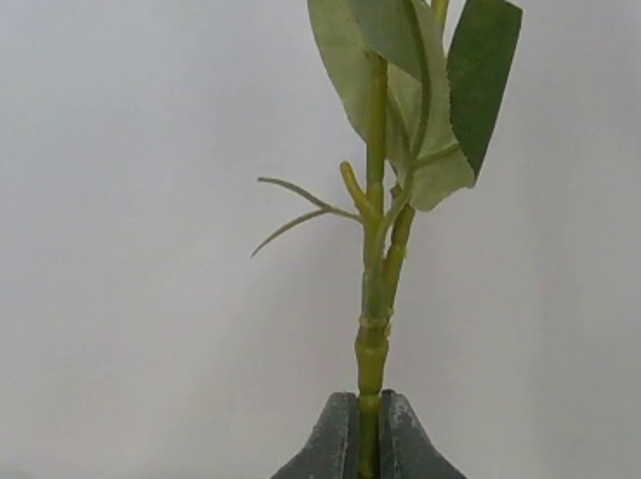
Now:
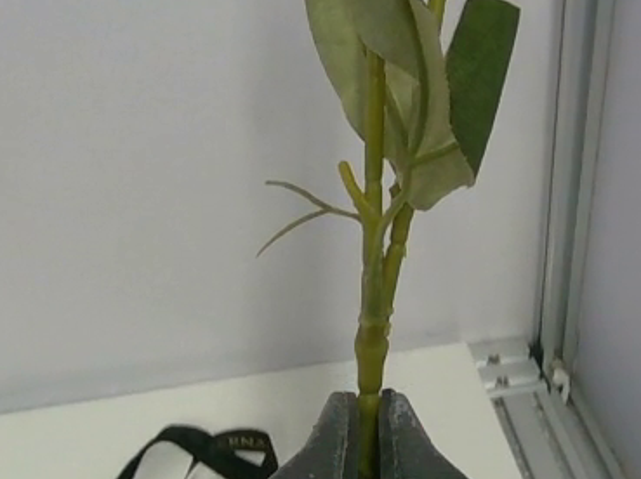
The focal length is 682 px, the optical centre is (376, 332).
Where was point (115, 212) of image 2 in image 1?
[518, 372]
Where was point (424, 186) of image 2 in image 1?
moved
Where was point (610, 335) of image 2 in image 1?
out of view
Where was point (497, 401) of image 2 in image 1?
out of view
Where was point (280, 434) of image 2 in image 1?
out of view
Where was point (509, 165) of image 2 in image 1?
out of view
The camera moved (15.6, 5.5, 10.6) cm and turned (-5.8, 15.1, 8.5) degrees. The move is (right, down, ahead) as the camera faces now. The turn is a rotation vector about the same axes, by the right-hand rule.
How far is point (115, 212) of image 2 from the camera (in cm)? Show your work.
Same point in image 1: (518, 372)
Lens distortion: small
Corrected for the turn = (518, 372) rotated by (5.8, -15.1, -8.5) degrees = (336, 295)
Shift in x = 336 - 115 = 221 px
Pixels from centre = 336 - 376 = -40 px
Depth = (focal length * move right - pixels from centre * move ahead) / shift = (682 * 15.6 - (-40) * 10.6) / 221 = (10639.2 - (-424)) / 221 = 11063.2 / 221 = 50.1 cm
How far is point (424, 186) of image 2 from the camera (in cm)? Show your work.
Same point in image 1: it moved, so can't triangulate
Depth ~ 12.9 cm
